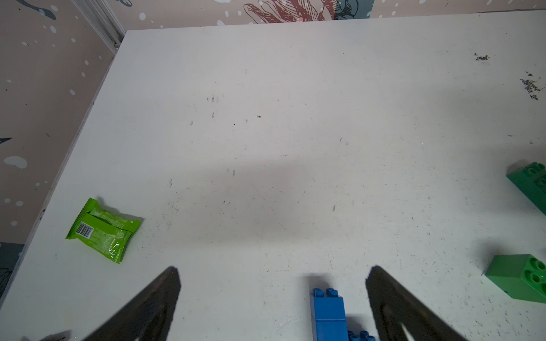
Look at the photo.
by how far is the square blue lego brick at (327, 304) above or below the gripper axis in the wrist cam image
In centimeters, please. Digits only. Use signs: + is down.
+12.6
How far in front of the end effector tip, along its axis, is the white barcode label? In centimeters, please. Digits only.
13.2
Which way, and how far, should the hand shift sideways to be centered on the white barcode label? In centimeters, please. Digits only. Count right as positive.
-25.2
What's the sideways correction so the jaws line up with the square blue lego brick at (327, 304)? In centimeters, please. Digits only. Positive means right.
+5.9
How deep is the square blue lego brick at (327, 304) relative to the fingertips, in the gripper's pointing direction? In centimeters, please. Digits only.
5.7
